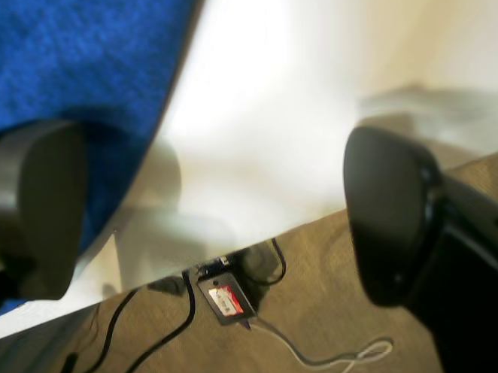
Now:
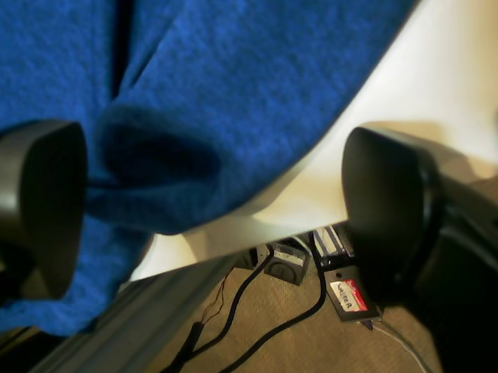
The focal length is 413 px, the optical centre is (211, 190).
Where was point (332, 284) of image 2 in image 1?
[210, 292]
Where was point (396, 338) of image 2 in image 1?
[273, 332]
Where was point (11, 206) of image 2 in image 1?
on the gripper
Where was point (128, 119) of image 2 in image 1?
out of view
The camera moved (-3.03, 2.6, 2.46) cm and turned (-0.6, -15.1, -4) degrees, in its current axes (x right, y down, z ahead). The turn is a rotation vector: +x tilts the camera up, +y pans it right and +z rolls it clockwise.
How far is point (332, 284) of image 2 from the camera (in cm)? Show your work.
In image 1: (210, 292)
Lens distortion: small
Without the rotation = (210, 292) rotated by (0.6, 15.1, 4) degrees = (314, 294)
Parallax in x = 314 − 332 = -18 px
Pixels from centre = 314 − 211 = 103 px
Depth = (focal length × move right − pixels from centre × move ahead) ÷ parallax = (413 × (-3.03) − 103 × 2.46) ÷ (-18) = (-1251.39 − 253.38) ÷ (-18) = -1504.77 ÷ (-18) = 83.6 cm
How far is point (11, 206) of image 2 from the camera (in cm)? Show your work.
In image 1: it moves with the camera, so can't triangulate
Depth ≈ 7.1 cm
